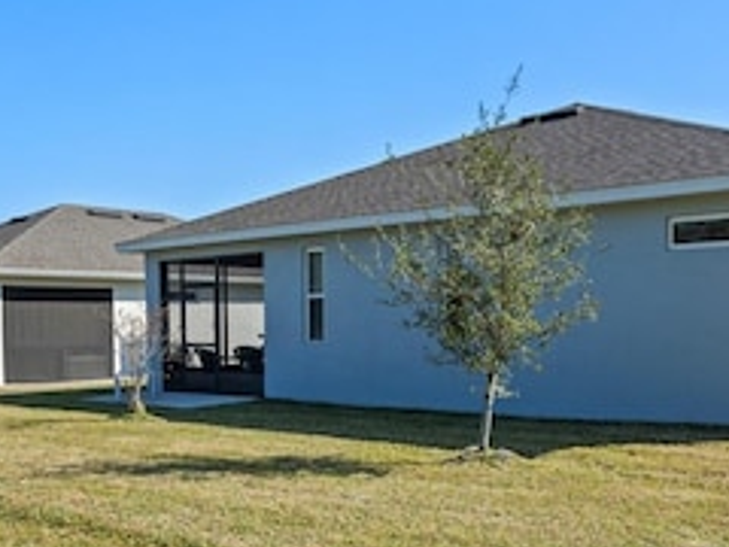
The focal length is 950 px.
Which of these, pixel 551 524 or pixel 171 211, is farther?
pixel 171 211

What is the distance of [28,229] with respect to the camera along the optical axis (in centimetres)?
2403

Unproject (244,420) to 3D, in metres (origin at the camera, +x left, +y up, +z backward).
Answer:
(1.69, -2.06, -12.95)

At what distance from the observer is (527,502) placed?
6.92 m

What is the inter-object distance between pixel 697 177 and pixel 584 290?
6.52 feet

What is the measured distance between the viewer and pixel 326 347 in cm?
1515

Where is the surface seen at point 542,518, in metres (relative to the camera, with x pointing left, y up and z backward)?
(-1.17, -1.65, -6.38)

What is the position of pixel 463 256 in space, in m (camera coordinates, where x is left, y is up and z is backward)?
(-0.91, 0.13, -9.24)

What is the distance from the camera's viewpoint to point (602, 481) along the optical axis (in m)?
7.86

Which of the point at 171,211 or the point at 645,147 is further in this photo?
the point at 171,211

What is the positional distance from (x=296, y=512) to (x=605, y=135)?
9425 mm

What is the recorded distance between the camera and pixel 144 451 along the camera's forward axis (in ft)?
32.1

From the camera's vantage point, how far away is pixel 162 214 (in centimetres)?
2961

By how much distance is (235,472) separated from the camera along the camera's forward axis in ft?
27.4

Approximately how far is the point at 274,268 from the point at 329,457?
7.07 meters

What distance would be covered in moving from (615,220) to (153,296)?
925cm

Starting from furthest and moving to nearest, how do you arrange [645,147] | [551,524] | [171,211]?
[171,211] > [645,147] > [551,524]

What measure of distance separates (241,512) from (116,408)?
9.10 meters

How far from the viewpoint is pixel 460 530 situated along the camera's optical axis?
6.00 metres

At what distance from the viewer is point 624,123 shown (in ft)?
48.5

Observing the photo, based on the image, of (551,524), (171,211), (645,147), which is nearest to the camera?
(551,524)

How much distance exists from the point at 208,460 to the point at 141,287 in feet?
52.3
